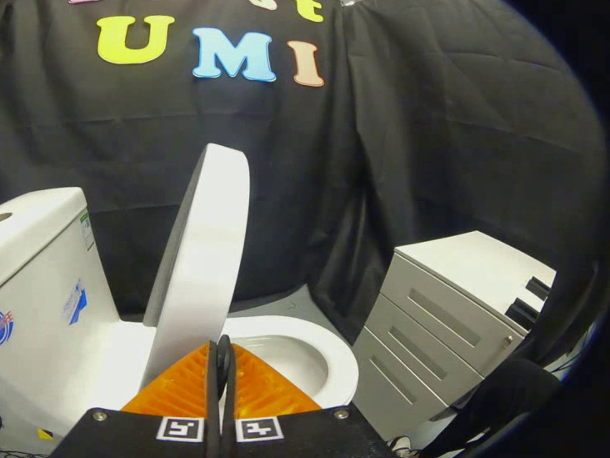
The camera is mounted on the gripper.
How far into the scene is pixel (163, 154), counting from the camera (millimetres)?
About 841 millimetres
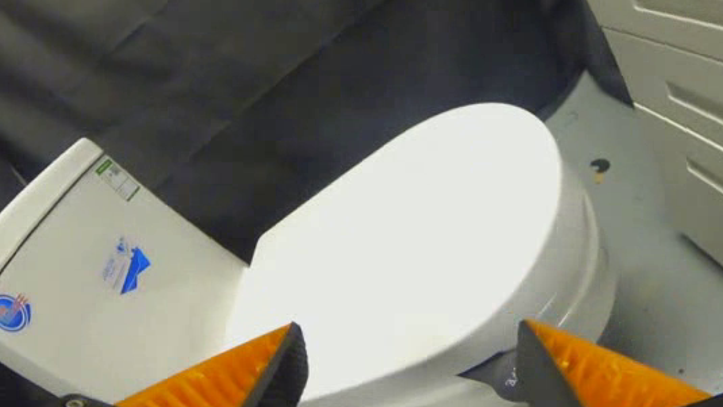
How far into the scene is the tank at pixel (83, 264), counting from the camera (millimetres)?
About 395 millimetres
